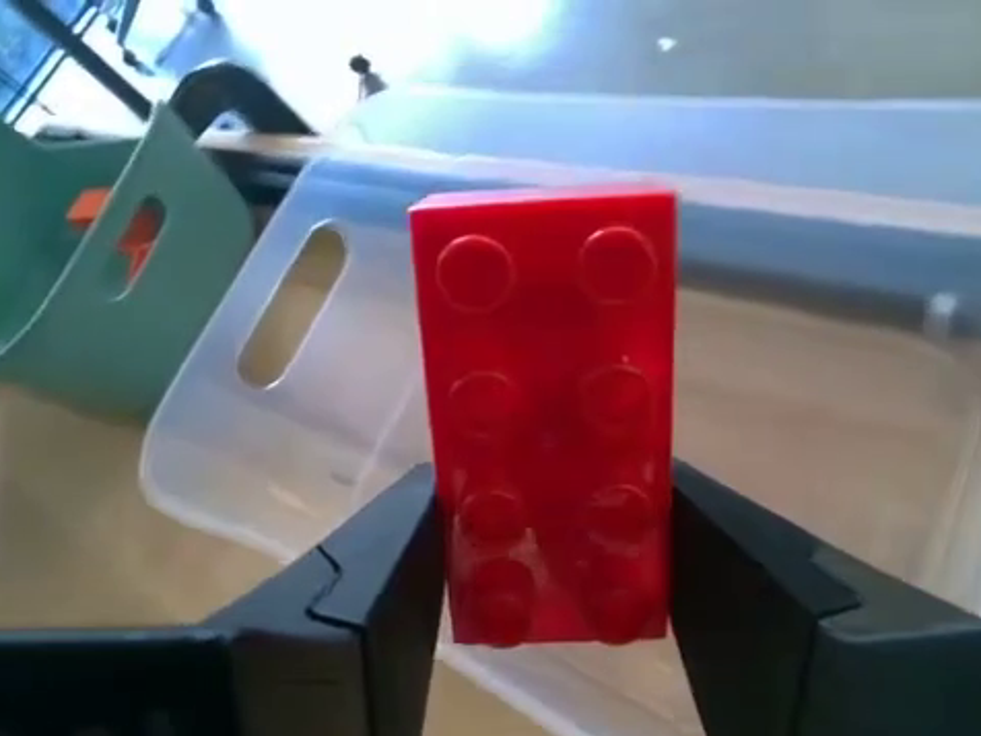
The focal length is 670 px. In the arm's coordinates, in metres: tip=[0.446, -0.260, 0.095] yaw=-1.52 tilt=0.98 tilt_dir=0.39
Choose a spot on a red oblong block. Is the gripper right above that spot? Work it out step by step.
Red oblong block: pixel (543, 413)
Where the gripper would land: (553, 488)
Error right in the picture ≈ 0.009 m
Error up in the picture ≈ 0.000 m
Picture right, in the arm's axes = (cos(yaw), sin(yaw)) = (cos(-1.52), sin(-1.52)) = (0.051, -0.999)
Picture up, in the arm's axes = (-sin(yaw), cos(yaw)) = (0.999, 0.051)
Move = error right * picture right + error up * picture up = 0.009 * (0.051, -0.999) + 0.000 * (0.999, 0.051) = (0.000, -0.009) m
Target = tip + move = (0.446, -0.260) + (0.000, -0.009) = (0.446, -0.269) m
Length of the move = sqrt(0.000^2 + (-0.009)^2) = 0.009 m
Lined up (within 0.02 m)? 0.009 < 0.02, so yes
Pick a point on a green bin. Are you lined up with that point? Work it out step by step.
Green bin: pixel (3, 246)
Where the gripper would land: (553, 488)
Error right in the picture ≈ -0.347 m
Error up in the picture ≈ 0.222 m
Picture right, in the arm's axes = (cos(yaw), sin(yaw)) = (cos(-1.52), sin(-1.52)) = (0.051, -0.999)
Picture up, in the arm's axes = (-sin(yaw), cos(yaw)) = (0.999, 0.051)
Move = error right * picture right + error up * picture up = -0.347 * (0.051, -0.999) + 0.222 * (0.999, 0.051) = (0.204, 0.358) m
Target = tip + move = (0.446, -0.260) + (0.204, 0.358) = (0.650, 0.098) m
Length of the move = sqrt(0.204^2 + 0.358^2) = 0.412 m
Lined up (within 0.02 m)? 0.412 >= 0.02, so no
